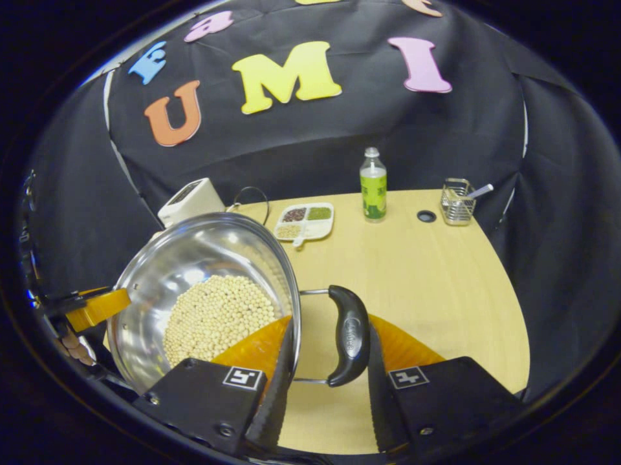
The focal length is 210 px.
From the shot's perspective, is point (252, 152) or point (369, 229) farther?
point (252, 152)

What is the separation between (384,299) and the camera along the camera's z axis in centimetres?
34.9

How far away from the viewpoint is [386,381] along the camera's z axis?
6.2cm

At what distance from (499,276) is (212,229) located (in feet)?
1.74

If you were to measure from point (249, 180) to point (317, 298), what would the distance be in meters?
0.62

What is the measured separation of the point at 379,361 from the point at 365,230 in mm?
456

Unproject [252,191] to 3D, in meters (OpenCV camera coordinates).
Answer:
(-0.241, -0.192, 0.825)

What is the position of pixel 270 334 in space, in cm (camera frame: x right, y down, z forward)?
(-2.6, 7.2, 11.5)

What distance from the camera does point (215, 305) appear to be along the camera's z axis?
8.79 inches

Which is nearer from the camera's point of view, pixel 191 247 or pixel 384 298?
pixel 191 247

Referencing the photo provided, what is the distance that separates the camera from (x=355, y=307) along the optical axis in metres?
0.12

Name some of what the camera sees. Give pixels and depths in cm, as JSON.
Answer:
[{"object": "bottle", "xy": [372, 194], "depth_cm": 46.8}]

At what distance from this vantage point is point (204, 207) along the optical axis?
2.070 ft

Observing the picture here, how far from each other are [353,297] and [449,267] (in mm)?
350

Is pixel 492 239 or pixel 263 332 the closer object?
pixel 263 332

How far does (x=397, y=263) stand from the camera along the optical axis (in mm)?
408

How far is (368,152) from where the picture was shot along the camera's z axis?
418 mm

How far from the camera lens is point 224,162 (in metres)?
0.74
